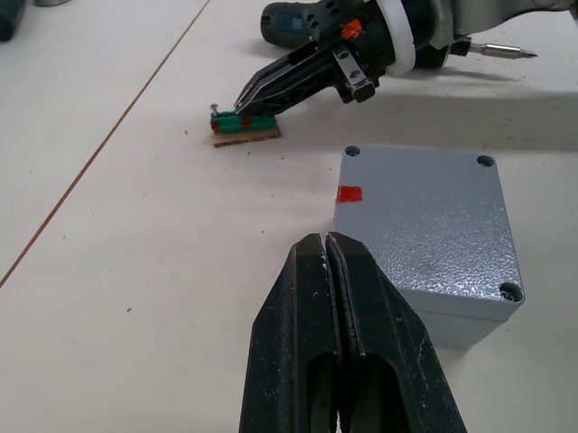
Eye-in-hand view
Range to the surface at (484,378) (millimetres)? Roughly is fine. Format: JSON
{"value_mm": 153}

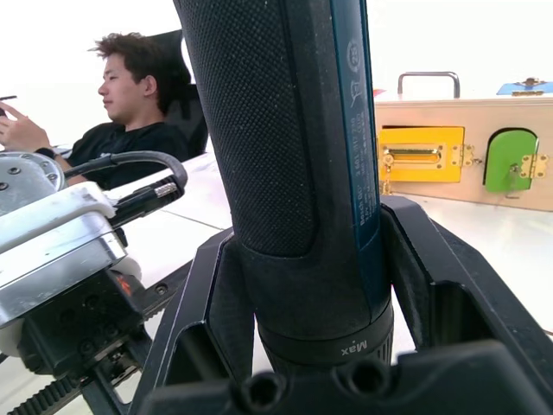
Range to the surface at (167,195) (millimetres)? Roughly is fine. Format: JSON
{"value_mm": 126}

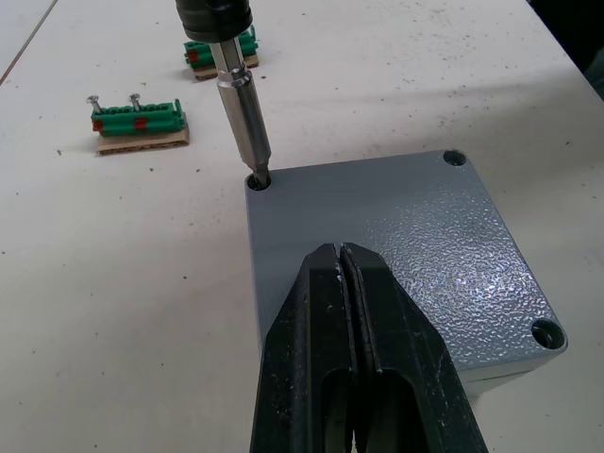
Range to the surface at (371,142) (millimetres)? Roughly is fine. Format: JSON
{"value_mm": 212}

